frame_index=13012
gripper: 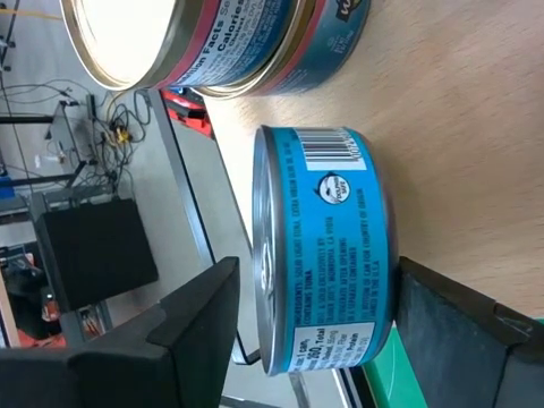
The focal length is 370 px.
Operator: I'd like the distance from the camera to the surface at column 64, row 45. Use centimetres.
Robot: around 287.2 cm
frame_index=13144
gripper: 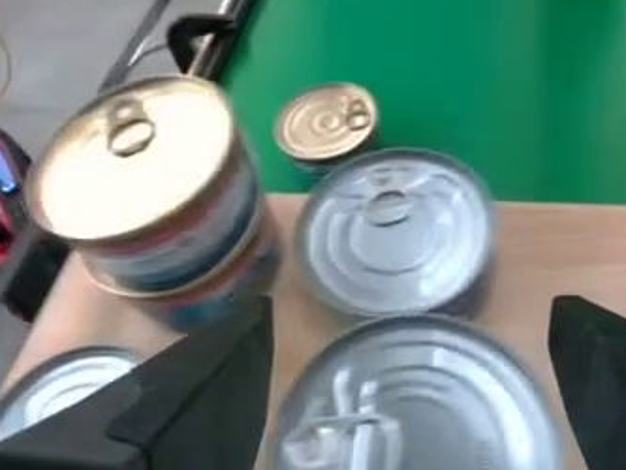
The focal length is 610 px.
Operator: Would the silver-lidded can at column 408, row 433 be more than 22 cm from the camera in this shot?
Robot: no
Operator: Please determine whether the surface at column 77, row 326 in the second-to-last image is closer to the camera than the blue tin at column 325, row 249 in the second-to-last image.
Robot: no
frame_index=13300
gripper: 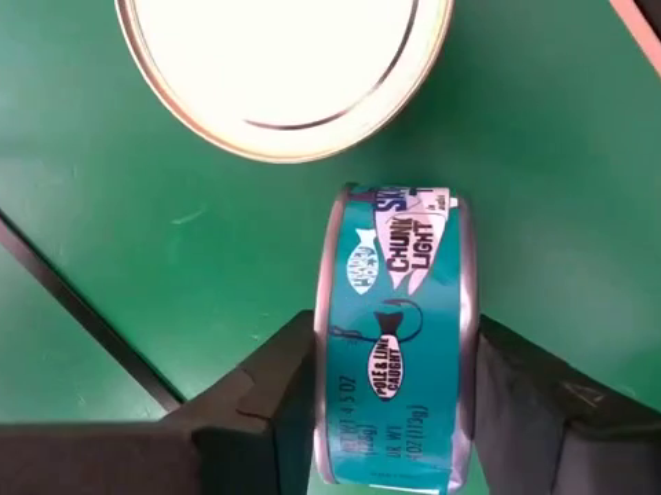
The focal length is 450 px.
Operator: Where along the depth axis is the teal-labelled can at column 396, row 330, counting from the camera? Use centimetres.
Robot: around 8.6 cm
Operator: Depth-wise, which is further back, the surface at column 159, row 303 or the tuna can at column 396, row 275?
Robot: the surface at column 159, row 303
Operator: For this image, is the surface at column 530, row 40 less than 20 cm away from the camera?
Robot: yes
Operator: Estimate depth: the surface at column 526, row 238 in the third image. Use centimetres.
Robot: around 14.5 cm
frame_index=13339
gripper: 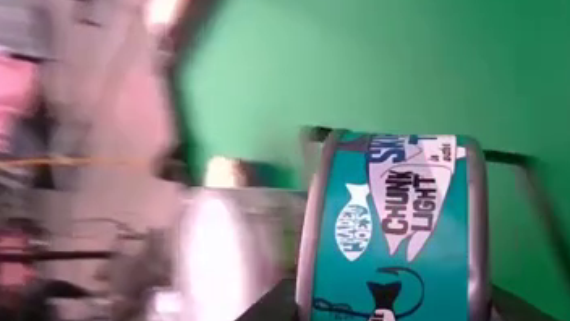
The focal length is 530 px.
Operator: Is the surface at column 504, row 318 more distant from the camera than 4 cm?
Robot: yes
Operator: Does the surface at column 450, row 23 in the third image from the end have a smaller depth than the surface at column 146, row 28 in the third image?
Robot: no
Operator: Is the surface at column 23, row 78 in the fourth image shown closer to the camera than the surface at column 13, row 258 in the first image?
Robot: no
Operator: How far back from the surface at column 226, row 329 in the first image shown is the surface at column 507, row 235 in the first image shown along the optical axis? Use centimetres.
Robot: around 3.1 cm
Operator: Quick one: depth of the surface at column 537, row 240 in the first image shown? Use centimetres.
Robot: around 11.3 cm
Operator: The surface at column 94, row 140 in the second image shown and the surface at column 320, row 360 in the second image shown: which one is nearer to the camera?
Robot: the surface at column 320, row 360 in the second image shown
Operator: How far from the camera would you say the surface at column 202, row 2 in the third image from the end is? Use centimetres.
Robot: around 231.2 cm
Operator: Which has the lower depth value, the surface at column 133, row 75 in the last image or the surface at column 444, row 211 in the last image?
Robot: the surface at column 444, row 211 in the last image
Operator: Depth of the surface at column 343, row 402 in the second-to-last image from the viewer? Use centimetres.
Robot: around 8.8 cm
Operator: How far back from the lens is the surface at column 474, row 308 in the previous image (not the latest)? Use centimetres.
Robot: around 8.7 cm
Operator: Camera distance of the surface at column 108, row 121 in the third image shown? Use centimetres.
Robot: around 17.0 cm
